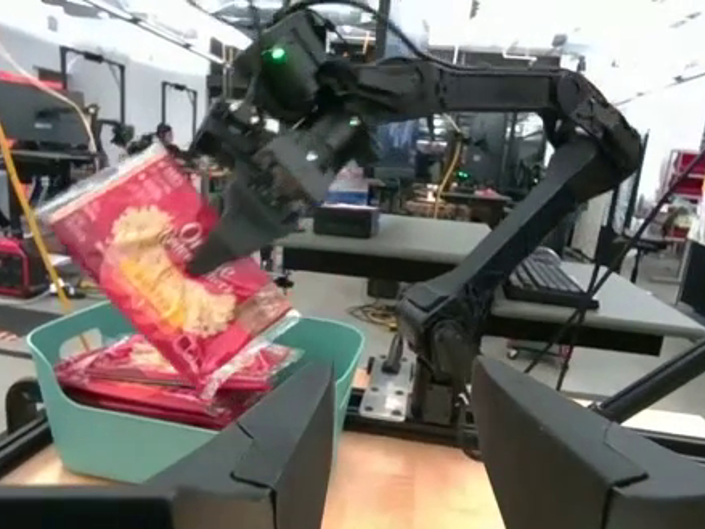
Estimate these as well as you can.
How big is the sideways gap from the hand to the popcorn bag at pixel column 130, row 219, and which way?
left 180 millimetres

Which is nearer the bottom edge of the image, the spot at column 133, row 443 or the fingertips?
the spot at column 133, row 443

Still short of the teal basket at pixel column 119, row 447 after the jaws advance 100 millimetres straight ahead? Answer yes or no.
yes

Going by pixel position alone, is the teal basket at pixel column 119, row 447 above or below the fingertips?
below

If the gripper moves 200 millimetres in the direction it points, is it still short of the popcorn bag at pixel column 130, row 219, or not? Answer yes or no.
yes

